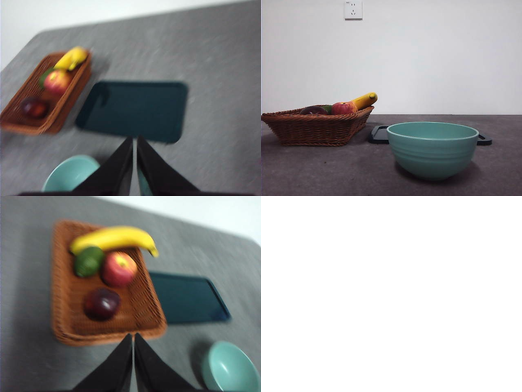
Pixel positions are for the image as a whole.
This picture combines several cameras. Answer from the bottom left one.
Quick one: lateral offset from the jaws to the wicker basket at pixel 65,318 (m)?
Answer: Best guess: 0.111 m left.
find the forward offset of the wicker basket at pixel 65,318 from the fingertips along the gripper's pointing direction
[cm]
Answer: 16.1 cm.
